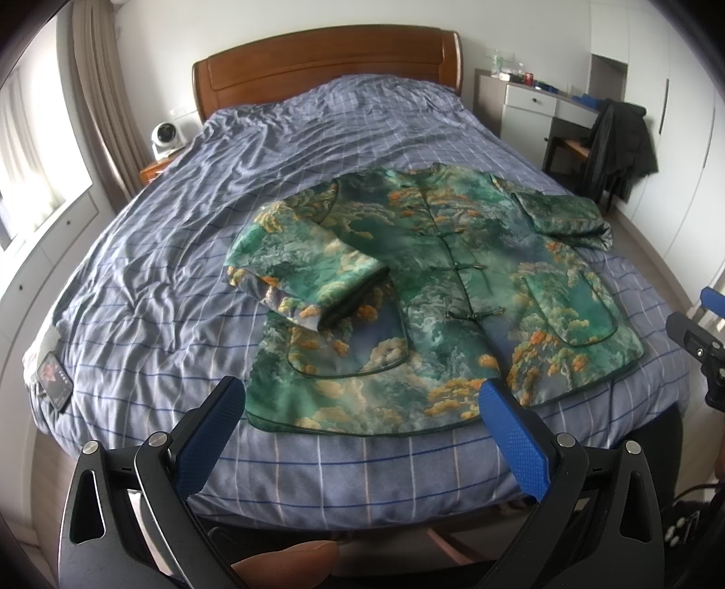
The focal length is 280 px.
the spot at pixel (353, 487) depth estimate: 246 millimetres
the spot at pixel (521, 241) depth from viewpoint: 435 millimetres
the spot at pixel (384, 156) camera distance: 754 millimetres
depth at the spot at pixel (157, 173): 1395 millimetres
point-to-point distance the spot at pixel (353, 487)–the spot at pixel (341, 403): 95 millimetres
the spot at pixel (250, 310) camera distance: 391 millimetres
measured depth of the spot at pixel (471, 251): 419 millimetres
the spot at pixel (341, 403) depth estimate: 270 millimetres
